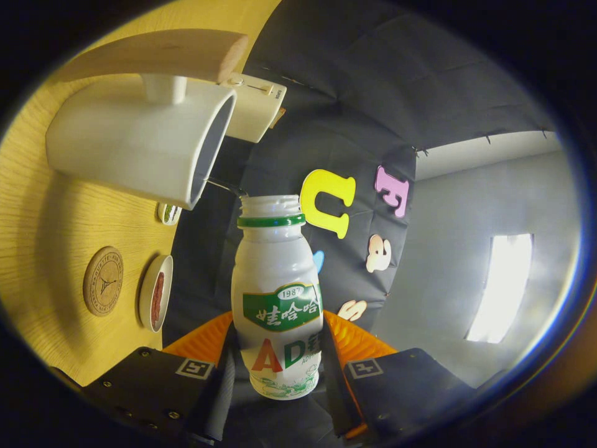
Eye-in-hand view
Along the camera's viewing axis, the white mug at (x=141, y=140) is 7.4cm out.
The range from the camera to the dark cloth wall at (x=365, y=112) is 121.5cm.
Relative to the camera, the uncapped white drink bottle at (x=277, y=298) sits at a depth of 9.3cm.
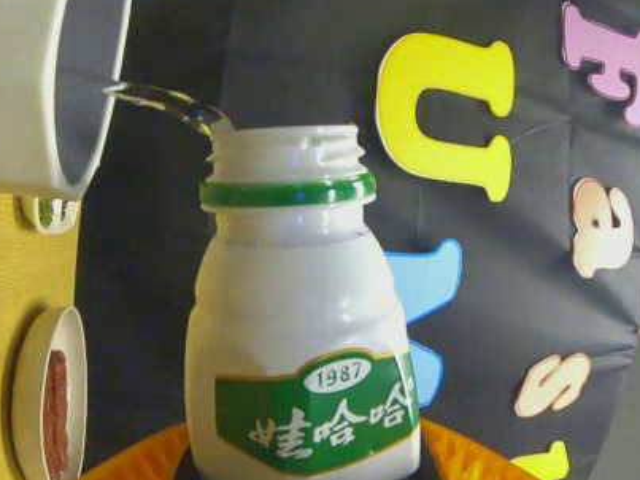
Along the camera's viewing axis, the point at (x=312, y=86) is 90.2cm out.
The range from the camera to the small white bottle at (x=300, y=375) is 9.6cm.
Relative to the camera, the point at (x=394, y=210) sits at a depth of 97.2cm.
